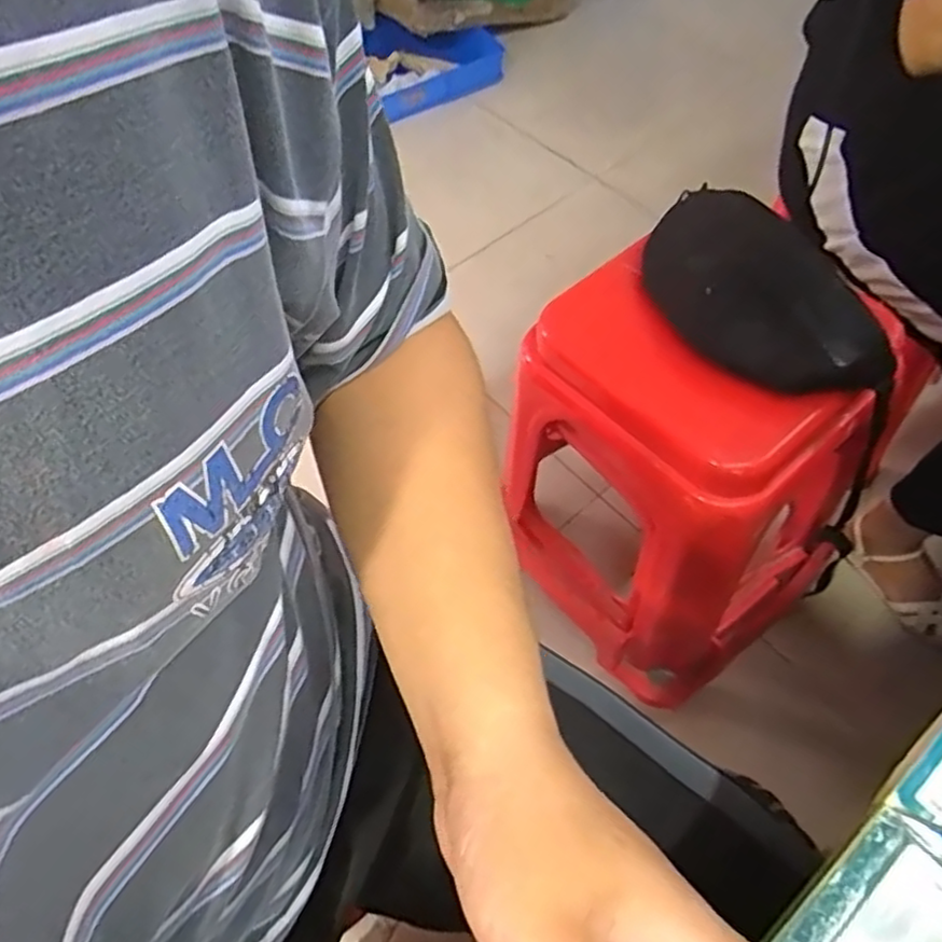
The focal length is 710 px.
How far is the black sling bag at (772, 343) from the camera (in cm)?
71.6
